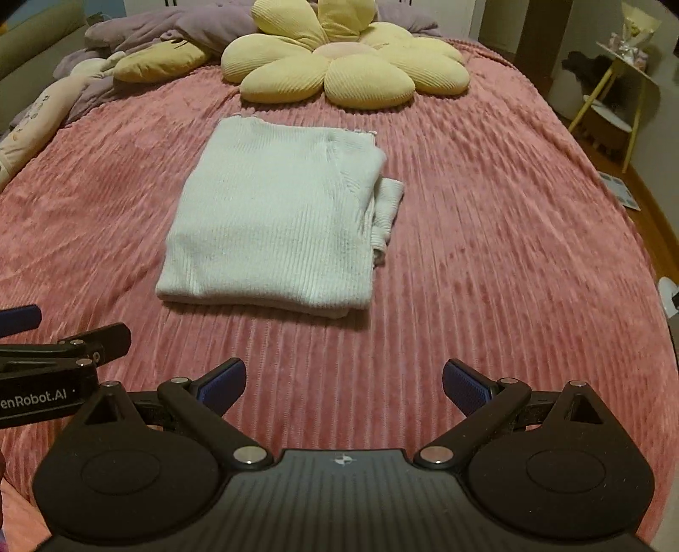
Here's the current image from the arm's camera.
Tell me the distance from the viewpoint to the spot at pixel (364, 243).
10.5 inches

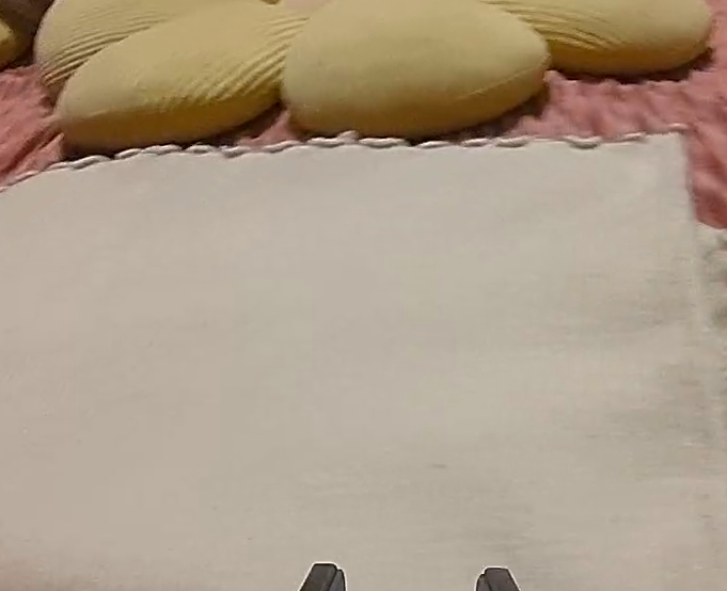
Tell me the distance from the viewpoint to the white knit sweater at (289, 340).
10.3 inches

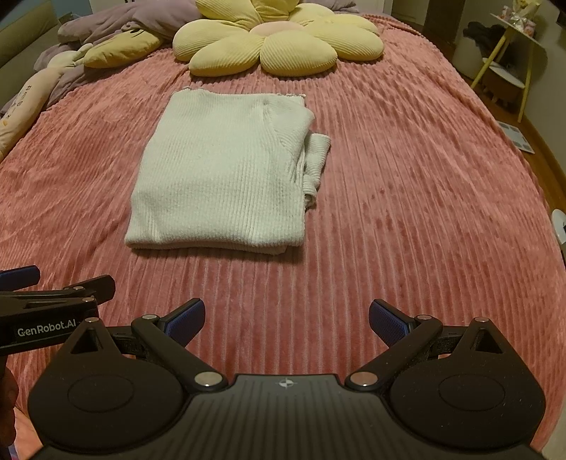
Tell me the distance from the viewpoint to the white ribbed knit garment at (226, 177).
10.7 inches

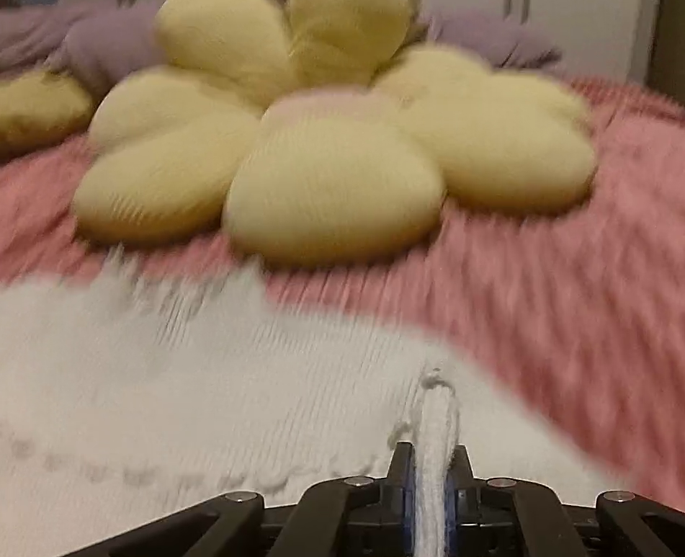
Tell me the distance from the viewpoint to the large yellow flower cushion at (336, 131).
15.7 inches

